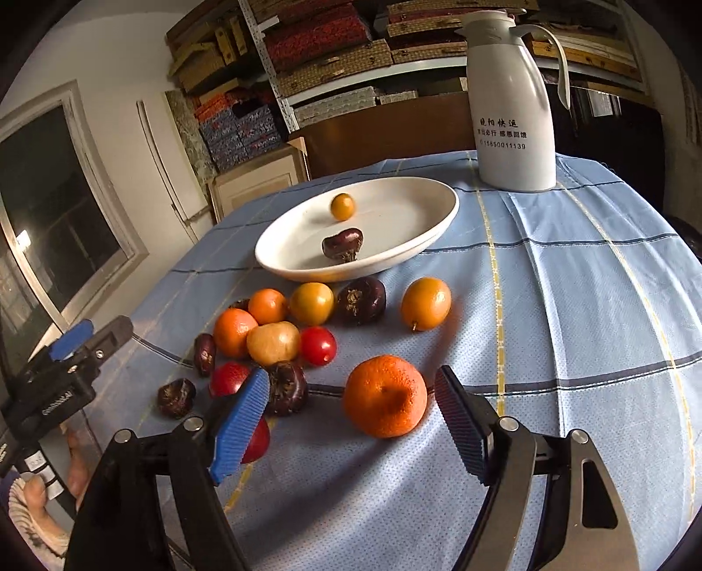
Could you tell me how far apart point (175, 249) and point (330, 88) really are? In centimetres, please.
Answer:
Looks like 113.7 cm.
What's the z-distance of point (303, 136) from the camera? In centimetres, please.
Answer:
Maybe 111.0 cm.
Is point (486, 147) further back in the scene than point (179, 372)?
Answer:
yes
So how much further back is point (175, 249) than point (330, 88), then? In centimetres, please.
Answer:
My estimate is 28.9 cm.
